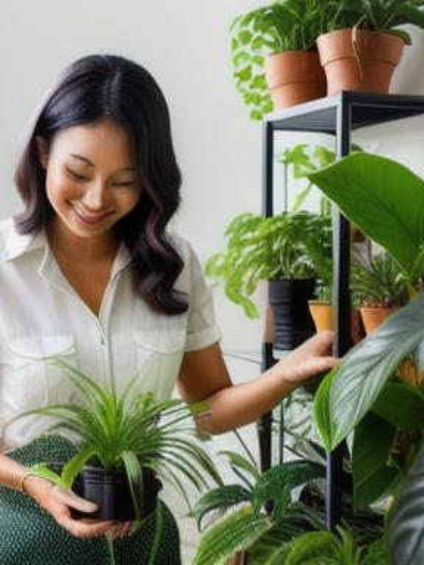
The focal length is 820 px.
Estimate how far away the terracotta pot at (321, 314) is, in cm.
183.2
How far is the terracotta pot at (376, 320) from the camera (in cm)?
164.9
